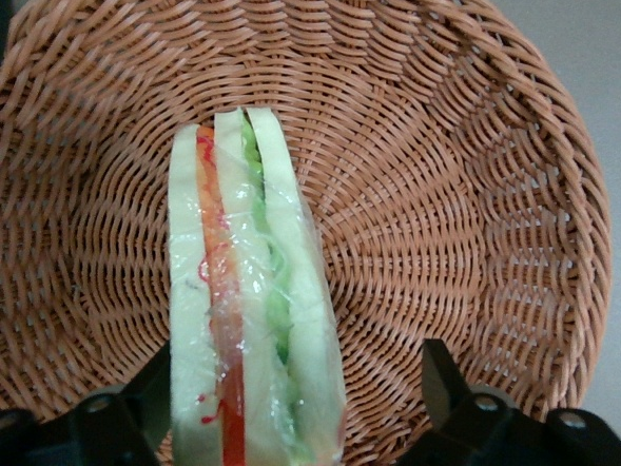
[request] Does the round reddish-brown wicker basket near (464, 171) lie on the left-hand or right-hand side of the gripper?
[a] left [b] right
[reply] b
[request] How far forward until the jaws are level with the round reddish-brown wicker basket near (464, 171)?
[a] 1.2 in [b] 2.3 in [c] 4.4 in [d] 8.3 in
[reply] b
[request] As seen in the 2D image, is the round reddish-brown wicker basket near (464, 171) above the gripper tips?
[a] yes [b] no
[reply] a
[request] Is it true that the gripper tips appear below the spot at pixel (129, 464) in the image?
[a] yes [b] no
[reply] b
